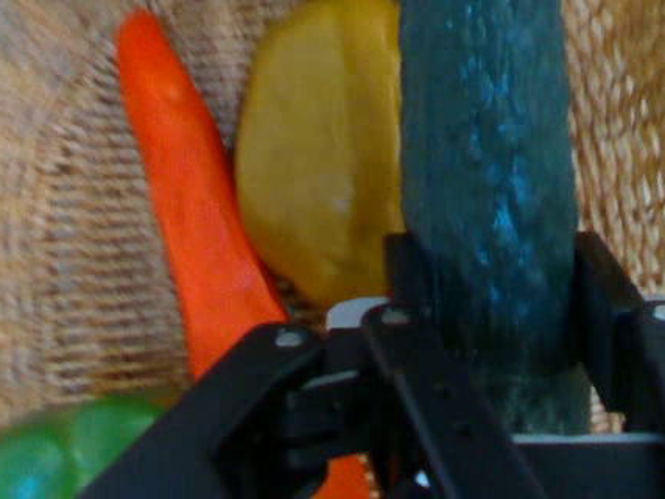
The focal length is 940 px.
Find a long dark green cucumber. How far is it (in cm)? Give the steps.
Position in the image: (483, 64)
Opposite edges: (403, 96), (569, 86)
Span in pixels = sqrt((569 - 403)^2 + (96 - 86)^2) = 166 px
Real span: about 3.0 cm
Distance = focal length * real span / span in pixels = 940 * 3.0 / 166 = 17.0 cm
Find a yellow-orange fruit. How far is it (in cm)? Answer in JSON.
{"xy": [312, 139], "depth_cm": 26.2}
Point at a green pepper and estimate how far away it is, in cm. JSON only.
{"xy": [56, 451], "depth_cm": 22.2}
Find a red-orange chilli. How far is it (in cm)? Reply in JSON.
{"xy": [193, 201], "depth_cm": 28.4}
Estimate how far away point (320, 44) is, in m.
0.271
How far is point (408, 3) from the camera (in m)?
0.173
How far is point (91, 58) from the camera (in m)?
0.329
